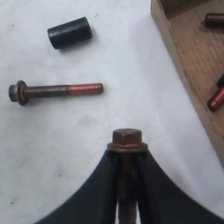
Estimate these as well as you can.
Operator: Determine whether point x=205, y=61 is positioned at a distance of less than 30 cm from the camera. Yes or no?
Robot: Yes
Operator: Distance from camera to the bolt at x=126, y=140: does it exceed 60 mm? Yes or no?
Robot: Yes
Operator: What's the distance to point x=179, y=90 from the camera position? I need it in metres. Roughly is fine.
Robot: 0.19 m
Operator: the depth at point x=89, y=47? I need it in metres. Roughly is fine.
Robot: 0.20 m
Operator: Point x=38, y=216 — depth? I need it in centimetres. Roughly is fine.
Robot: 19 cm
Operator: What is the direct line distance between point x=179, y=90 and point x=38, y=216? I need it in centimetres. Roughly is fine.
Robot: 15 cm
